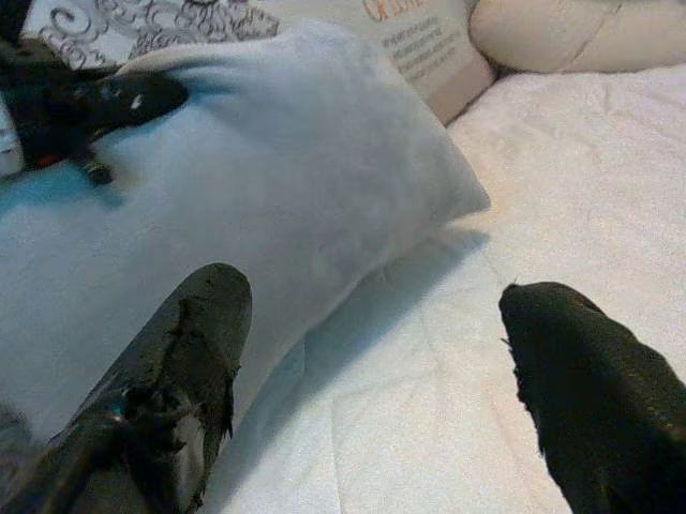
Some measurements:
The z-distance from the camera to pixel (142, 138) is 26.0 cm.
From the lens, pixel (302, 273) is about 31.3 cm away.
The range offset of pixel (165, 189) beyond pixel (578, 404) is 18.7 cm.
